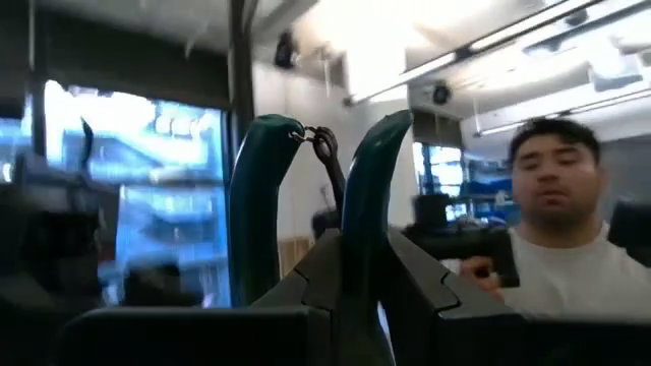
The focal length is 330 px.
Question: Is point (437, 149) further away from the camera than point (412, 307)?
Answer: yes

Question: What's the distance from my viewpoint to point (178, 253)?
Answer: 10.4 ft

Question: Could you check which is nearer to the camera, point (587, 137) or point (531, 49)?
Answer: point (587, 137)

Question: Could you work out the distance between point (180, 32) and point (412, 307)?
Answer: 12.4 ft

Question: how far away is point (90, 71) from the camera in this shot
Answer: 9.3 ft

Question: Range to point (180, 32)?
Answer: 10.5 ft

